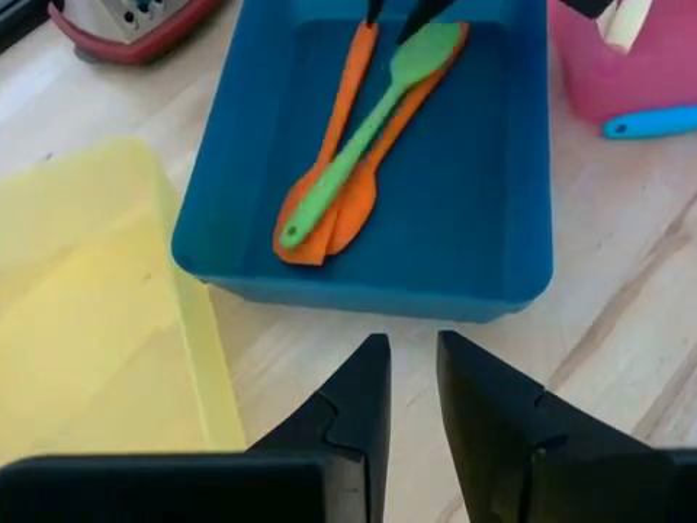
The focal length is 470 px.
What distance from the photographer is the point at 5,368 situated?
291 mm

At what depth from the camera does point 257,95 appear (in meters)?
0.311

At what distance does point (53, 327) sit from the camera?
0.980 feet

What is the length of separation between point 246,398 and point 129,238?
0.136 m

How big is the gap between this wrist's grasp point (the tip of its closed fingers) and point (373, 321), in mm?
166

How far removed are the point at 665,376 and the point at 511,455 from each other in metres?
0.234

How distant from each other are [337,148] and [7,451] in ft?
0.877

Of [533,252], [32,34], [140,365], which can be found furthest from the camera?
[32,34]

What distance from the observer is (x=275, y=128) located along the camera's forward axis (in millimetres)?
333

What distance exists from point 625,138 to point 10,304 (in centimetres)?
41.0

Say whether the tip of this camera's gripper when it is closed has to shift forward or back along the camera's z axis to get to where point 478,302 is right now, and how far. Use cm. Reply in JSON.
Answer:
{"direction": "forward", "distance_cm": 10.5}

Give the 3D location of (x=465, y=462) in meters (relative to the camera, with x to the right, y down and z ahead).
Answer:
(0.021, 0.036, 0.084)

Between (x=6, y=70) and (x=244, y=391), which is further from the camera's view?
(x=6, y=70)

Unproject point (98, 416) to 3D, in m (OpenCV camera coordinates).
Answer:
(-0.145, 0.090, 0.274)

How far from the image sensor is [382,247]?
290 millimetres

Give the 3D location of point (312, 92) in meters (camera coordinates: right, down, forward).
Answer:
(-0.025, -0.122, 0.341)

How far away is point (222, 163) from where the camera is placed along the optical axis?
27.5cm

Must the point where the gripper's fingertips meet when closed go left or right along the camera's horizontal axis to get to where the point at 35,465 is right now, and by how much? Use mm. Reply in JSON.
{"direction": "left", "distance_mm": 38}

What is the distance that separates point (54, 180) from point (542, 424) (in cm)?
36.3

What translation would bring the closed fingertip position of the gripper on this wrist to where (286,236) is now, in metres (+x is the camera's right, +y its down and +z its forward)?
(-0.049, -0.035, 0.168)

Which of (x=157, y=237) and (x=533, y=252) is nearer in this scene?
(x=533, y=252)

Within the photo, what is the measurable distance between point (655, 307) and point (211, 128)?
0.877 feet

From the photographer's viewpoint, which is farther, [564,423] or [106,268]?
[106,268]

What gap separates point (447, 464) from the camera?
0.791 feet

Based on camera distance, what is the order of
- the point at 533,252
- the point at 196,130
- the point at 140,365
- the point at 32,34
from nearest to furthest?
the point at 533,252, the point at 140,365, the point at 196,130, the point at 32,34

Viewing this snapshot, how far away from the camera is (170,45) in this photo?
1.220 ft

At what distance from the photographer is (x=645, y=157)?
29.0cm
